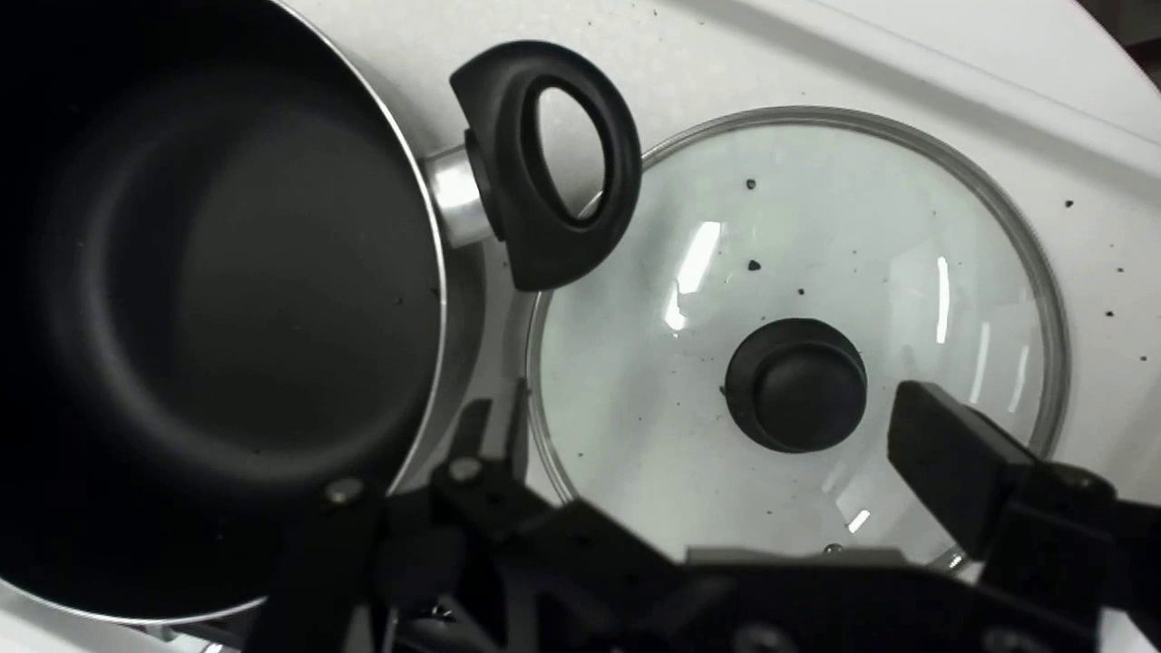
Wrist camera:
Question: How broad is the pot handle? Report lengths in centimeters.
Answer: 5.7

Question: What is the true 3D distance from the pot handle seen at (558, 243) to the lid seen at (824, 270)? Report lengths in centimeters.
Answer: 16.2

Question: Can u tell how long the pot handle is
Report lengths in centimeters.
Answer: 8.0

